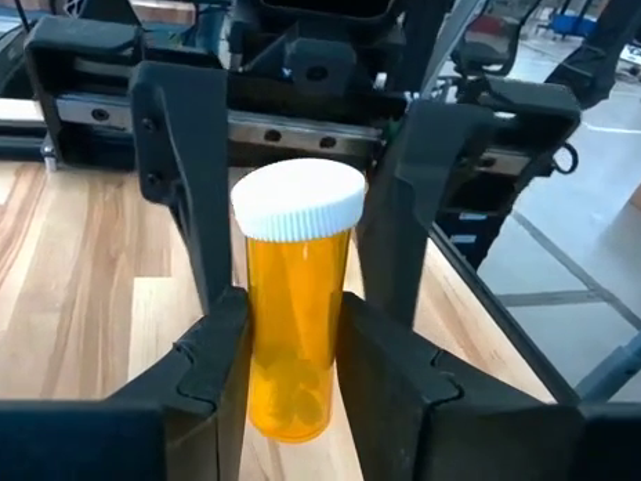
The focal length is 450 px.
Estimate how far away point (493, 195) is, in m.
0.184
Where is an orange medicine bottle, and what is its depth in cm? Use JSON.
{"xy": [297, 199], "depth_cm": 8.4}
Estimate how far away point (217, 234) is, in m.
0.119
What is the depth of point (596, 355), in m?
1.521
